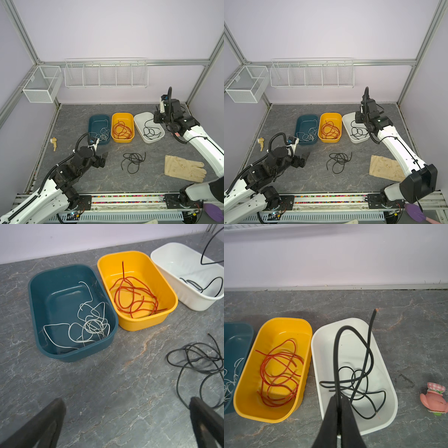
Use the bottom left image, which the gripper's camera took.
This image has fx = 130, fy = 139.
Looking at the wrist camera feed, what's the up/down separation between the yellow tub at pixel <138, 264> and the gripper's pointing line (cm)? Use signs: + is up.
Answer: 9.3
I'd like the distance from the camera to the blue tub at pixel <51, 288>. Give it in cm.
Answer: 35.8
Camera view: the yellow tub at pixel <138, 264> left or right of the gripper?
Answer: right
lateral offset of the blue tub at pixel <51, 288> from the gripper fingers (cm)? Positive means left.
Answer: 20.3
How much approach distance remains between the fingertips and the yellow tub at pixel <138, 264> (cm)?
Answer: 41.5
